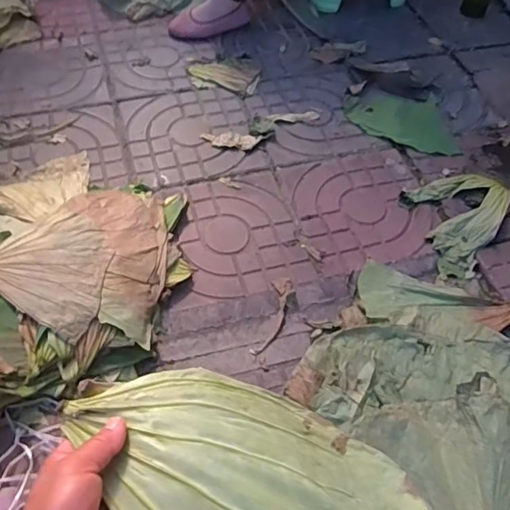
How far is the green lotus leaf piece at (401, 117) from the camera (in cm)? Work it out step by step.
Edges: (345, 113), (451, 132)
Real size: about 26.3 cm
Size in the image = sqrt((451 - 345)^2 + (132 - 113)^2) = 108 px
Focal length: about 510 px
Distance = focal length * real size / size in the image = 510 * 26.3 / 108 = 124.2 cm
